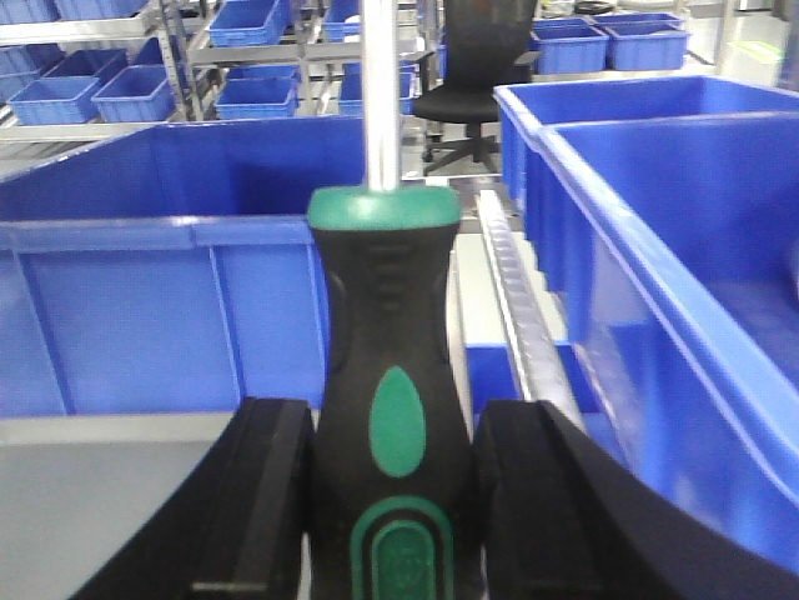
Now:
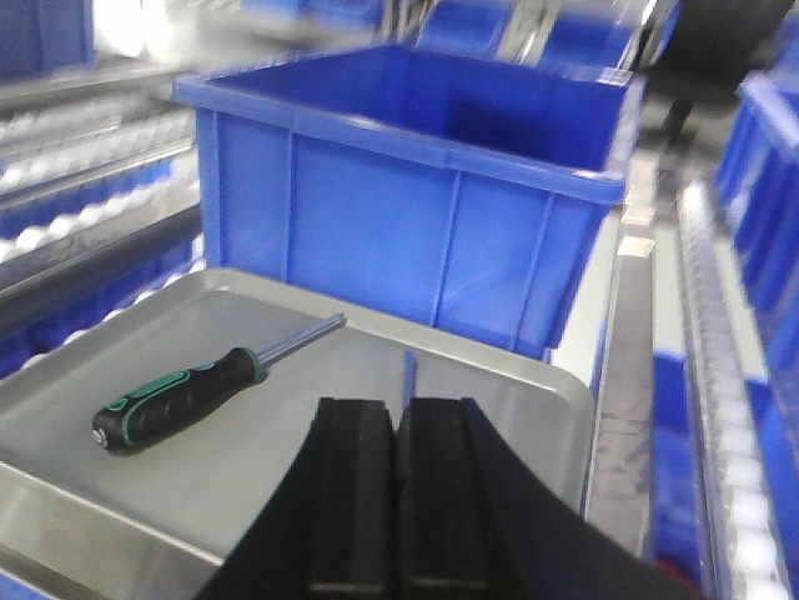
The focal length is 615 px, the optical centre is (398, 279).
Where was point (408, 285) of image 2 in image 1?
[204, 376]
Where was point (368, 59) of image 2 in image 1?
[126, 149]
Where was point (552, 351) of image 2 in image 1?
hidden
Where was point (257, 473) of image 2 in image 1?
out of view
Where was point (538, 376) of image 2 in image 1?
hidden
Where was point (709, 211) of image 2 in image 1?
[504, 209]
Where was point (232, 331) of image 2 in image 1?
[11, 493]
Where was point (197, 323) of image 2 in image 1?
out of view
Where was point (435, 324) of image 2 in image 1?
hidden
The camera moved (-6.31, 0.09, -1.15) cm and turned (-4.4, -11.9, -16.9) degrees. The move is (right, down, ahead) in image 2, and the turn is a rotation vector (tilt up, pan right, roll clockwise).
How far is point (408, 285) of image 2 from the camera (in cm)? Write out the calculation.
Match in image 1: (204, 376)
Lens distortion: small
With the camera's turn undone = (204, 376) rotated by (4.4, 11.9, 16.9) degrees = (325, 286)
Shift in x = 325 - 408 = -83 px
Pixels from centre = 325 - 398 = -73 px
Depth = (focal length · move right - pixels from centre · move ahead) / shift = (615 · (-6.31) - (-73) · (-1.15)) / (-83) = (-3880.65 - 83.95) / (-83) = -3964.6 / (-83) = 47.8 cm
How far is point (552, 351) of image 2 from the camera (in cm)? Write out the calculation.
Match in image 1: hidden, so can't triangulate
Estimated depth ≈ 47.9 cm
